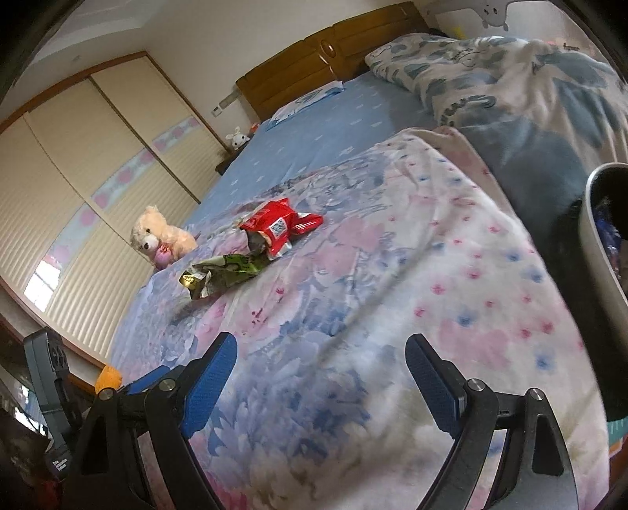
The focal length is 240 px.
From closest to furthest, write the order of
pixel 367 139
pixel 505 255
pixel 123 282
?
pixel 505 255 → pixel 367 139 → pixel 123 282

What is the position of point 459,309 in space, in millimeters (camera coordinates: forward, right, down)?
(130, 86, 25)

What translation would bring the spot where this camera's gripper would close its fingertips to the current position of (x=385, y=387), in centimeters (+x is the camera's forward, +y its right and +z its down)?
(-0.2, 3.8, 3.4)

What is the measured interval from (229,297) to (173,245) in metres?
0.414

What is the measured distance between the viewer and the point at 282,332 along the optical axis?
0.652 ft

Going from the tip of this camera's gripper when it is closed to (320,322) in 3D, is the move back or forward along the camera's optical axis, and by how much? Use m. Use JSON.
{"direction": "forward", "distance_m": 0.056}

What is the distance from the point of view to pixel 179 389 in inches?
2.59

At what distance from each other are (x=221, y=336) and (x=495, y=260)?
0.565 ft

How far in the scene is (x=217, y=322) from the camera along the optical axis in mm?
261

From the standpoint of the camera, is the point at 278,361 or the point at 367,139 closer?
the point at 278,361

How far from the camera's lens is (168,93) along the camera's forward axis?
161.6cm

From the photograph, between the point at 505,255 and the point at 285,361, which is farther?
the point at 285,361

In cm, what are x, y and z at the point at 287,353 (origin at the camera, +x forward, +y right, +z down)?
(18.3, -2.6, 6.7)

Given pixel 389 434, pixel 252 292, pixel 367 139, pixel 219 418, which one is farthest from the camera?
pixel 367 139

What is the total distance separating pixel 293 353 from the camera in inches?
7.07

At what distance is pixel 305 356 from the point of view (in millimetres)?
171

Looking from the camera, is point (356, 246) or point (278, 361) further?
point (356, 246)

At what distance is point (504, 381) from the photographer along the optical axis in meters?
0.089

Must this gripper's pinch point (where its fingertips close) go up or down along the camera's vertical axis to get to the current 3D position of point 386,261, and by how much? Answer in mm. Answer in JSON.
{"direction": "up", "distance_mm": 42}

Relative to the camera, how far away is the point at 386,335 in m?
0.147

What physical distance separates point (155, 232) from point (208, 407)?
0.617m

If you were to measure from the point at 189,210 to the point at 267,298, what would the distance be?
6.415 feet

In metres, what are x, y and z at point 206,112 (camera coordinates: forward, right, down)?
(1.954, -1.198, -1.656)

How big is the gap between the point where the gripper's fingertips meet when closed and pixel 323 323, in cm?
5.4

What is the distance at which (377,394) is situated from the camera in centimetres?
12.6

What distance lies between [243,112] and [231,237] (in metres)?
2.262

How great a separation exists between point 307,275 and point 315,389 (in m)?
0.110
